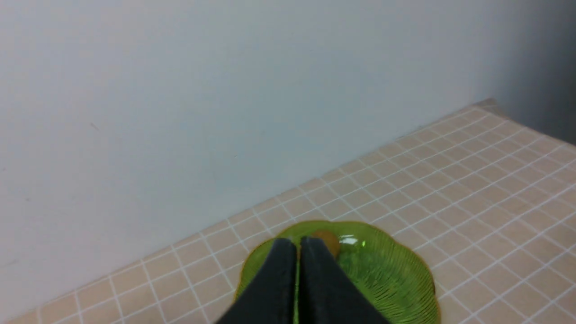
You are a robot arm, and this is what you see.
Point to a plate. <387, 279>
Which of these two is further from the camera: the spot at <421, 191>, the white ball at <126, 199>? not in frame
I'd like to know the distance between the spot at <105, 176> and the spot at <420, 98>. 604 mm
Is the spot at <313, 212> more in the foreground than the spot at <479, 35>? yes
